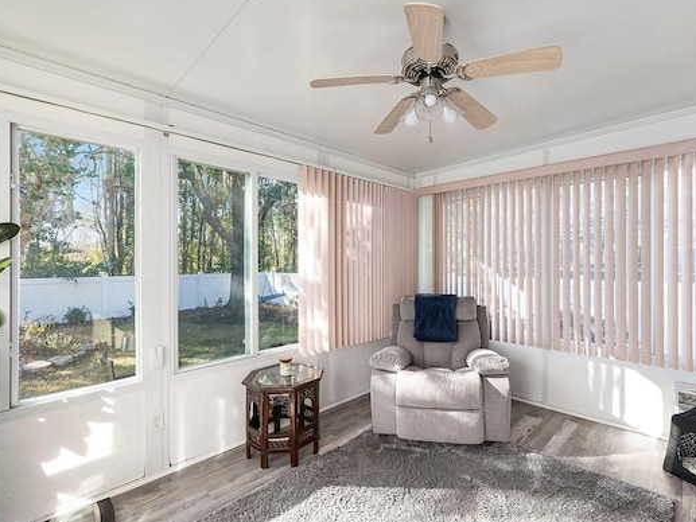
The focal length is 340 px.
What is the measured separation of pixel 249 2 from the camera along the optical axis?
1.55m

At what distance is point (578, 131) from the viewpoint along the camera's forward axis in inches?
107

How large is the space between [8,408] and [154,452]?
78cm

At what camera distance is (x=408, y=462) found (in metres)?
2.27

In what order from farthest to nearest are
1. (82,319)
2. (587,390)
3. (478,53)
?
(587,390)
(82,319)
(478,53)

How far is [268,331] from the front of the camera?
9.70 feet

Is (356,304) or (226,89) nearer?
(226,89)

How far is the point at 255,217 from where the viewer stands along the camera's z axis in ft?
9.40

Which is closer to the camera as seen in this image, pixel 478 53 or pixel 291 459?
pixel 478 53

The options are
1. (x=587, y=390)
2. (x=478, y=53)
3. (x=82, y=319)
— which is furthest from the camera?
(x=587, y=390)

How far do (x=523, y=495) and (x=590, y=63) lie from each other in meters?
2.49

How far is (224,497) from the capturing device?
6.78ft

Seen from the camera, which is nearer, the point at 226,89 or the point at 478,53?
the point at 478,53

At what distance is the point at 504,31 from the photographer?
160cm

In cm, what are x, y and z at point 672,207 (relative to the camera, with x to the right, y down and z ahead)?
(234, -38, 225)

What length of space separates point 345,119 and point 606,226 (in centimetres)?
224

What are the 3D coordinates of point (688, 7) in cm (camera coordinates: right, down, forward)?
(150, -111, 139)

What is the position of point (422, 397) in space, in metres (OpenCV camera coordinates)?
(0.56, 1.01, 2.45)

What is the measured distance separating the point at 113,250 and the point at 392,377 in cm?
208

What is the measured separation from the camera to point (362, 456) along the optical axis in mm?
2363

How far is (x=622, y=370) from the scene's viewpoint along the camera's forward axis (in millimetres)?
2568

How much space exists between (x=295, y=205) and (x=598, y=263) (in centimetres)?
261

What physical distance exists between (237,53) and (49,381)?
82.8 inches
